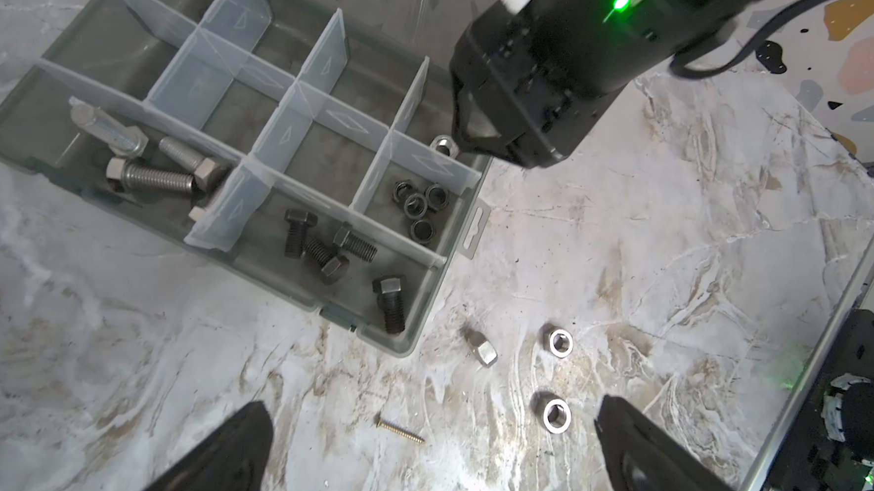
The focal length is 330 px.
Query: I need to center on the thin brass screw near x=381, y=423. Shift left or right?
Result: Left
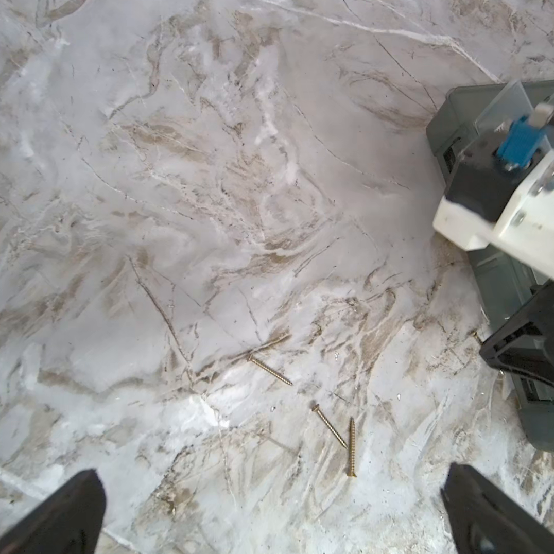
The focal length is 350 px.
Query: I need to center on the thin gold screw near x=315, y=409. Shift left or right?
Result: Right
